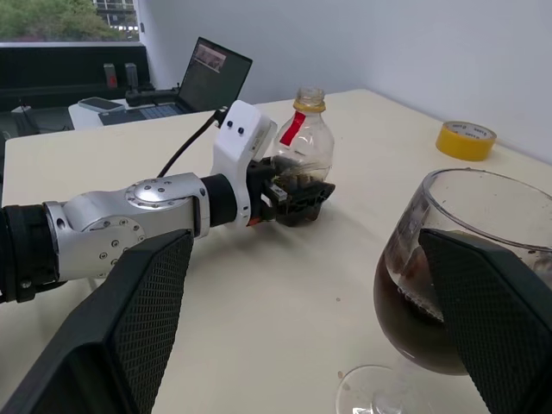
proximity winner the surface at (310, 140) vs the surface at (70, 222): surface at (70, 222)
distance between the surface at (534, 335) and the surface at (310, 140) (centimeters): 31.7
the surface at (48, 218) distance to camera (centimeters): 24.5
